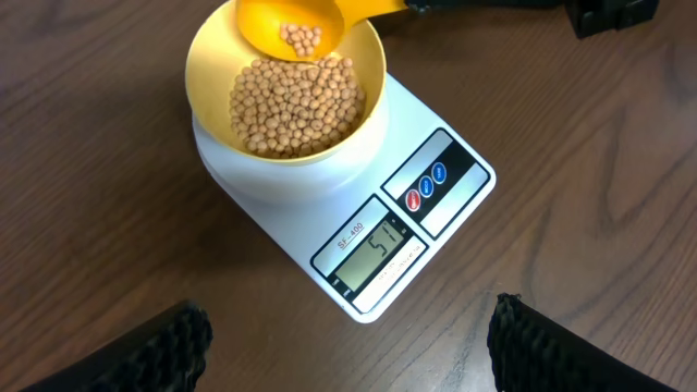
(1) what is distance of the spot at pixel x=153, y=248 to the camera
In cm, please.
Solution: 26.7 cm
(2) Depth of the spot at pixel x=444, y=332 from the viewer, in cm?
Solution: 25.6 cm
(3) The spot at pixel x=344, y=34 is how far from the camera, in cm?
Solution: 22.0 cm
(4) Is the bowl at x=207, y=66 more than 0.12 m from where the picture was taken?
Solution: yep
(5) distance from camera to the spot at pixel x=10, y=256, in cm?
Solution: 26.5 cm
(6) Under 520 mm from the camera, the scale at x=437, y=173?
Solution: yep
